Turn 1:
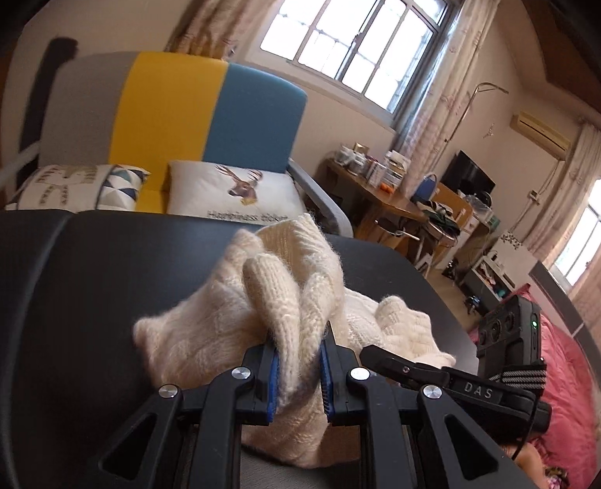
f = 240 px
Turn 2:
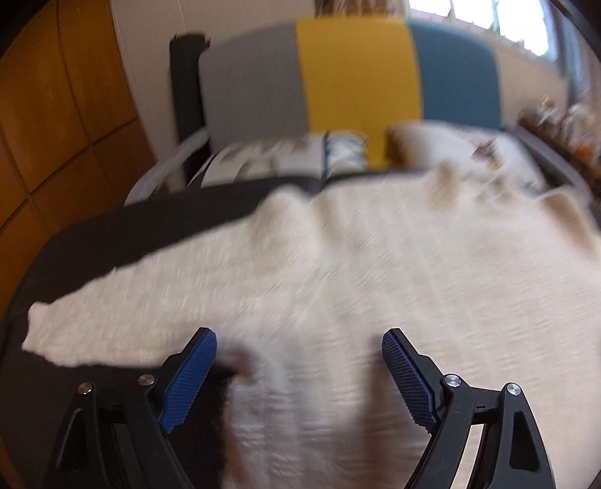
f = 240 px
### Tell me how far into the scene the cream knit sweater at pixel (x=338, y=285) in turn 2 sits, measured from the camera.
Around 0.156 m.

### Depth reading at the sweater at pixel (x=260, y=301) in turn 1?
Around 0.105 m.

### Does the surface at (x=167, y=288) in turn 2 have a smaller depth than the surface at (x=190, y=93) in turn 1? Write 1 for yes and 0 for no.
1

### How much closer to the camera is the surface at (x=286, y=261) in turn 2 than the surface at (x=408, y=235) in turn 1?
1.093 m.

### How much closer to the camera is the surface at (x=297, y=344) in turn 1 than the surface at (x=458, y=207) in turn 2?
0.107 m.

